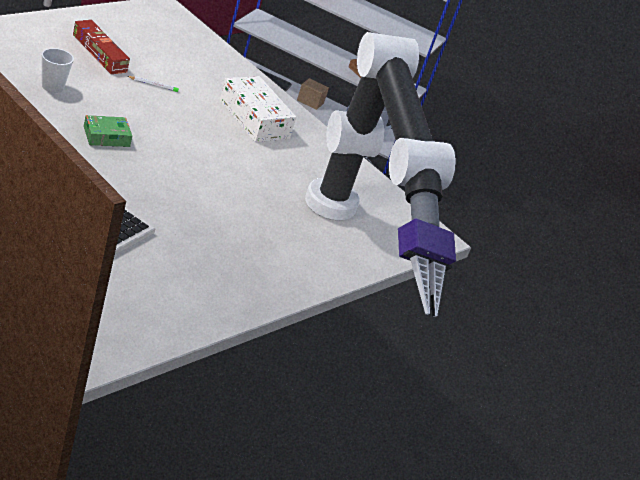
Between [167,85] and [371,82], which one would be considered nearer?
[371,82]

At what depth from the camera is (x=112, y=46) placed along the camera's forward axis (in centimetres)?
265.4

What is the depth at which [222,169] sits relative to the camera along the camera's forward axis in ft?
8.035

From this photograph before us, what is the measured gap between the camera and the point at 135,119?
98.81 inches

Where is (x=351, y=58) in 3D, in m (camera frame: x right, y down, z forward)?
(0.101, -0.584, 3.709)

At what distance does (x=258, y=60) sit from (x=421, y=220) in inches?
97.10

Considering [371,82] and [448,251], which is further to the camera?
[371,82]

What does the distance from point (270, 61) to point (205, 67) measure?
5.275 ft

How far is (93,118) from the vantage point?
2413 mm

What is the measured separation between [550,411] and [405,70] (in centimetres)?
138.3

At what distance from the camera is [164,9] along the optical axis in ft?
9.699

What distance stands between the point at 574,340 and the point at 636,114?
68.13 inches

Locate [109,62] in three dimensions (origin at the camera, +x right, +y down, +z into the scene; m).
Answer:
(-0.479, -0.404, 2.621)

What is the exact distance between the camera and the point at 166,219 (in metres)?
2.257

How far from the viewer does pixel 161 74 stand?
2.693 metres

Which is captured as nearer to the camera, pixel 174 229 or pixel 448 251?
pixel 448 251

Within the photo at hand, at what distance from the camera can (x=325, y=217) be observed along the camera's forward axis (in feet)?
7.895
